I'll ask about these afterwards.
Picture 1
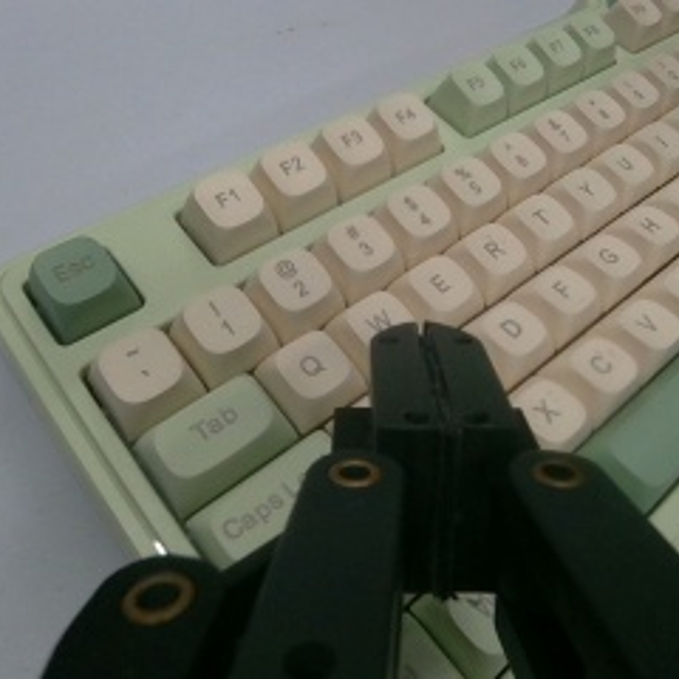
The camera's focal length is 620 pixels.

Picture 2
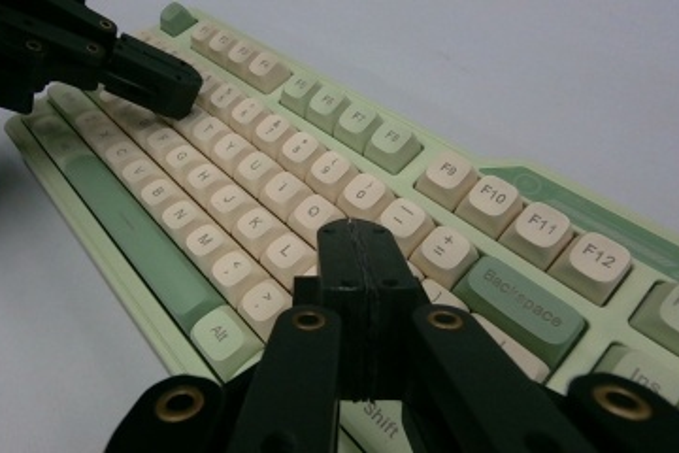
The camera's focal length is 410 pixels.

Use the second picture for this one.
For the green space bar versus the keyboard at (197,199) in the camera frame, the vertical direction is down.
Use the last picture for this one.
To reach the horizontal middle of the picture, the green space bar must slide right.
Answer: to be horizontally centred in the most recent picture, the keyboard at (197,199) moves right.
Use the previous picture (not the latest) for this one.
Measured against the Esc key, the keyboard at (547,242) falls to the right in the image.
